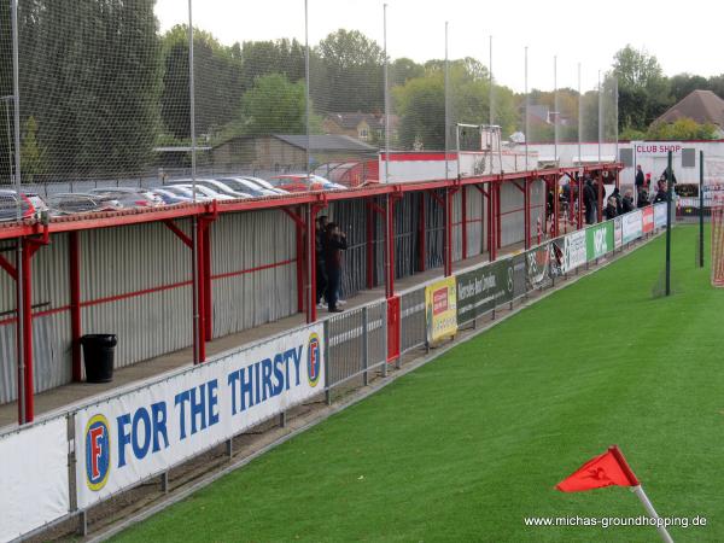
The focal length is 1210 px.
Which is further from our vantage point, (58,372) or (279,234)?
(279,234)

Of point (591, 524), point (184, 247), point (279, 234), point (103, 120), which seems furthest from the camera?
point (279, 234)

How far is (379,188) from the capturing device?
26359 millimetres

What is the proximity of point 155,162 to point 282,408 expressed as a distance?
4267 mm

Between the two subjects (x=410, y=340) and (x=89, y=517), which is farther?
(x=410, y=340)

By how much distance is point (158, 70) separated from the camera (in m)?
17.5

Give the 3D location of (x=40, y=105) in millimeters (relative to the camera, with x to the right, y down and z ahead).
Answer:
(-3945, -2035, 14883)

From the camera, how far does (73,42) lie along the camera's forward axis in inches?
605

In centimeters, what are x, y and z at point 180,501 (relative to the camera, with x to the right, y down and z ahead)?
(-191, 242, 1279)

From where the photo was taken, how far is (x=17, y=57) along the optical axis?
46.6 ft

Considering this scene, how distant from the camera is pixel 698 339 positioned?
744 inches

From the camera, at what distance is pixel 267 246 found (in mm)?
27203

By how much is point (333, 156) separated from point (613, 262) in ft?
56.9

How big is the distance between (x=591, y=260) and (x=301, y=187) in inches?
674

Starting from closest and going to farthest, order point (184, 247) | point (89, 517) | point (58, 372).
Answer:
point (89, 517) < point (58, 372) < point (184, 247)

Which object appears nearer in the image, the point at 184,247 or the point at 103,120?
the point at 103,120

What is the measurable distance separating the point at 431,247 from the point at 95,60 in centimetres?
2347

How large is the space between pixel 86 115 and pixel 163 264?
293 inches

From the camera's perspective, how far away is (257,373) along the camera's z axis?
15.0 meters

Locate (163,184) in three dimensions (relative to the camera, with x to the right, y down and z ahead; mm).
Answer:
(-2922, -1288, 17859)

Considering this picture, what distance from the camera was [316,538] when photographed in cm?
1085

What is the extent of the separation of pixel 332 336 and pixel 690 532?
27.0 feet

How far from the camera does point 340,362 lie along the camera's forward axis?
17859mm
